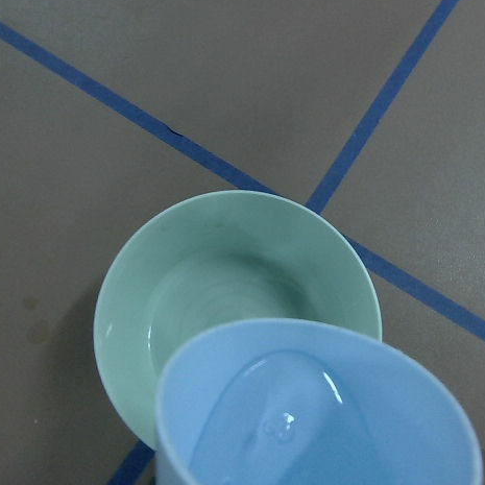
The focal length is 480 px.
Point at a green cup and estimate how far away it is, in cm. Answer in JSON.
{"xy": [222, 258], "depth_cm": 24.9}
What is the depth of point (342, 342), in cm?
15.5
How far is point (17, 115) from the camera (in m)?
0.289
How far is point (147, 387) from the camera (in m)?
0.221
